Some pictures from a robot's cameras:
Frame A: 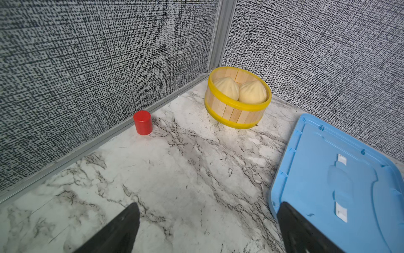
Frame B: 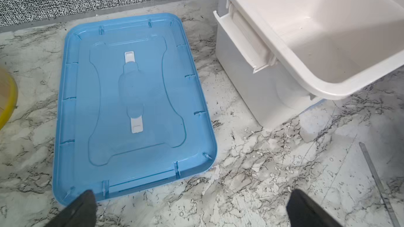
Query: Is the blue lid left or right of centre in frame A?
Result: Right
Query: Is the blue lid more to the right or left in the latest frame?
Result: Left
